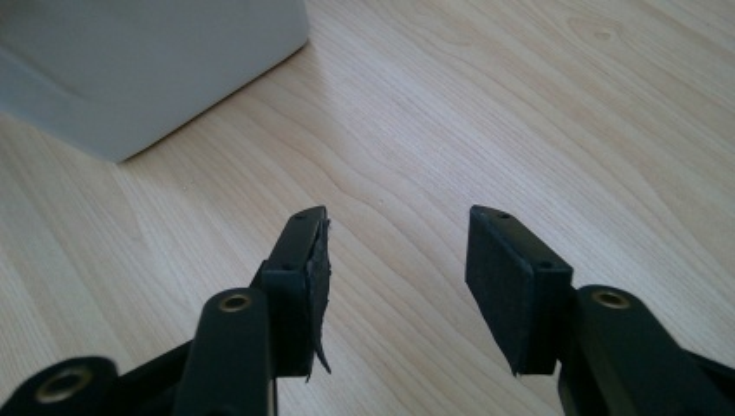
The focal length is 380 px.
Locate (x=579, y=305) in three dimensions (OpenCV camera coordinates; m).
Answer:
(0.037, 0.017, 0.066)

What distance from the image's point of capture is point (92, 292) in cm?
21.0

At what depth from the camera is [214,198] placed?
22.2cm

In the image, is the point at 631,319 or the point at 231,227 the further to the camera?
the point at 231,227

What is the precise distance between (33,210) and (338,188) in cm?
18.9

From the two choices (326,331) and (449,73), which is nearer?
(326,331)

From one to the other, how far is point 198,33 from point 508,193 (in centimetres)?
18.3

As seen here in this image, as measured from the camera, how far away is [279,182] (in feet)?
0.726

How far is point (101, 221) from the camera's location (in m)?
0.223

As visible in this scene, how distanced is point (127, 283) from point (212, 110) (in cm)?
11.5

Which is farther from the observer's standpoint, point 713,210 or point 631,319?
point 713,210

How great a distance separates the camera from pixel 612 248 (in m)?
0.193

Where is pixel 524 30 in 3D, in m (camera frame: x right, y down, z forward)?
(0.101, -0.114, 0.240)

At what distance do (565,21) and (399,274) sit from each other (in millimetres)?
194

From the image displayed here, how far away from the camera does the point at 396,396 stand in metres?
0.181

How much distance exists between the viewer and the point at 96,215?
225 mm

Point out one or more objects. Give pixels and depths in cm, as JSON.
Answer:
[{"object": "box", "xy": [130, 59], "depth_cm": 17.9}]

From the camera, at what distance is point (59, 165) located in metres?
0.238
